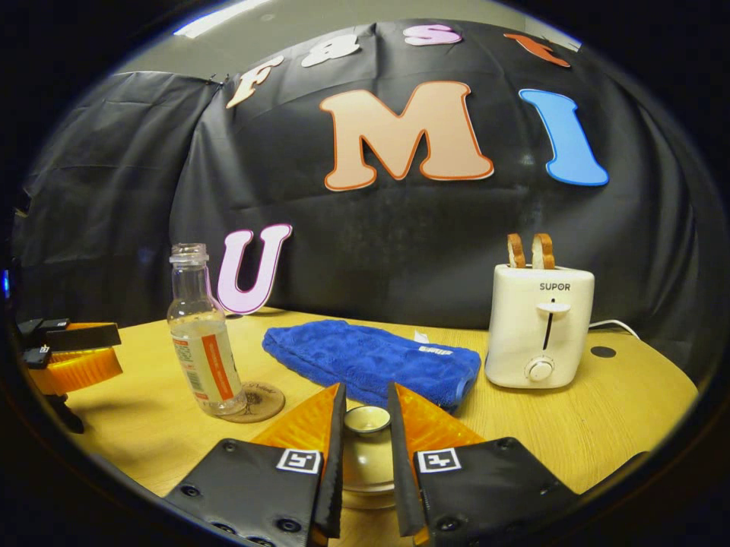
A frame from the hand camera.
the point at (453, 225) camera distance: 48 cm
the point at (220, 219) vs the point at (242, 324) closest: The point at (242, 324)
depth margin the point at (319, 219) over the point at (376, 359): 29 cm
line length the point at (242, 324) to the point at (220, 219): 46 cm
the point at (360, 242) ↔ the point at (319, 219) distance: 13 cm
the point at (360, 242) depth estimate: 58 cm
